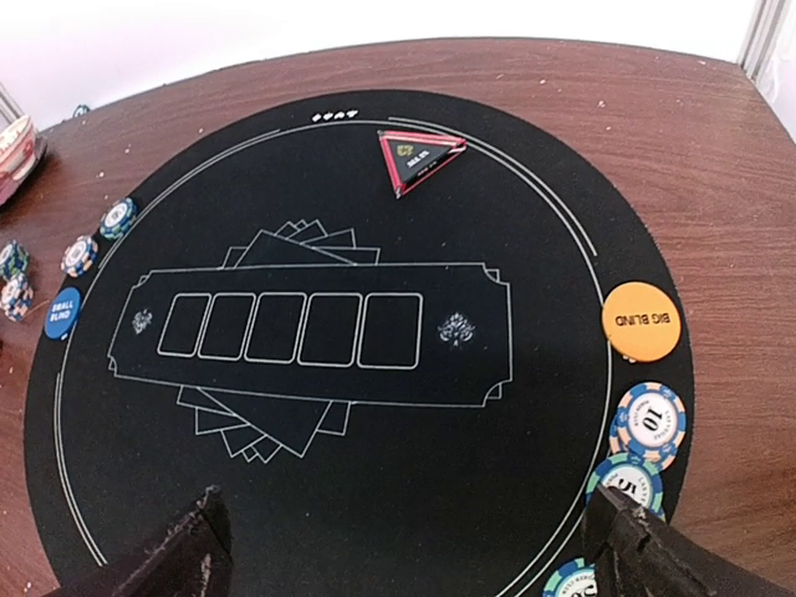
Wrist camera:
Query: How far ahead of your fingertips is the orange big blind button, counting only the way the gripper faces? Give it in mm. A rough figure will do. Just the number.
Result: 123
Query: Quick check: fingertips to the red-triangle marker, along the approach axis, how far? Give it in mm. A rough figure will do. Just the number.
Result: 246
Query: How big is the sideways gap from the hand to the red-triangle marker, and which way? Give it in mm. A rough figure will do.
Result: 6 right
Query: Relative to my fingertips, how far to the side is the orange big blind button? Give it in mm. A rough figure will do.
Result: 130 right
